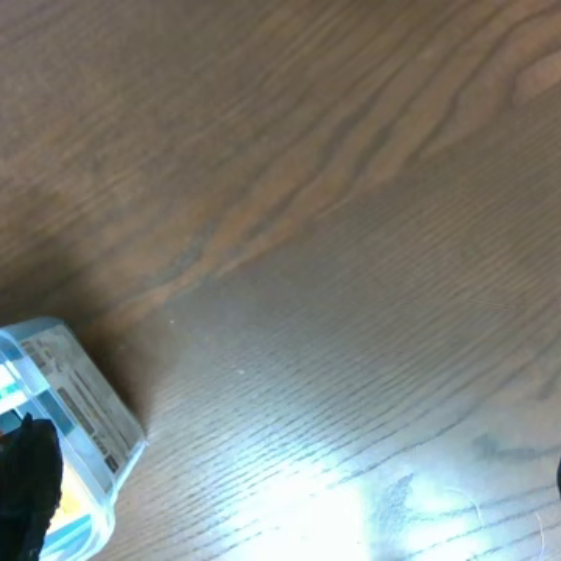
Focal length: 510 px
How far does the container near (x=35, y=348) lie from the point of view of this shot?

11.1 inches

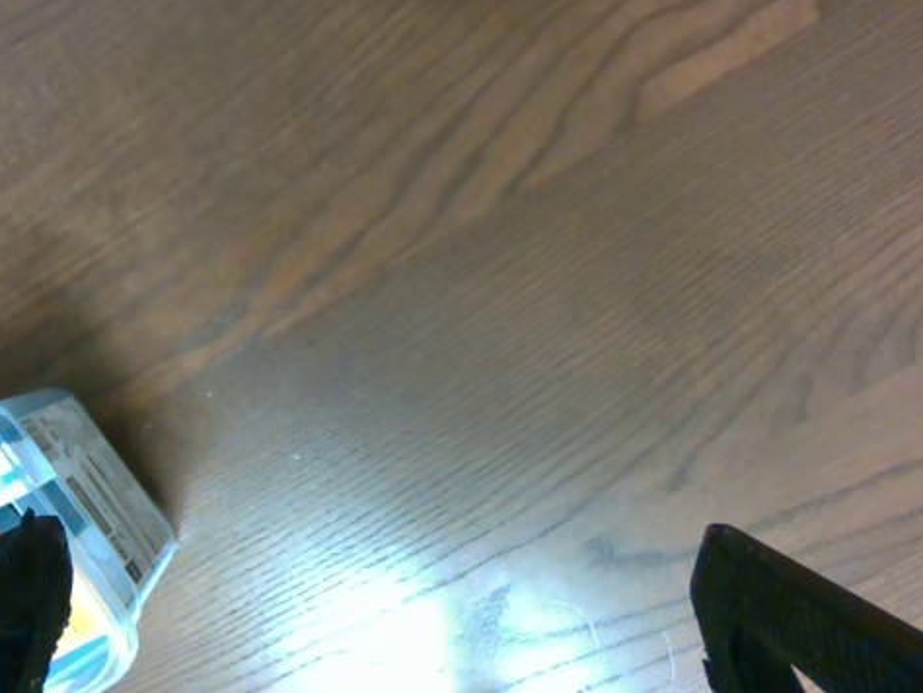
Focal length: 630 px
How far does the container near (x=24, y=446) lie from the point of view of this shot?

10.4 inches

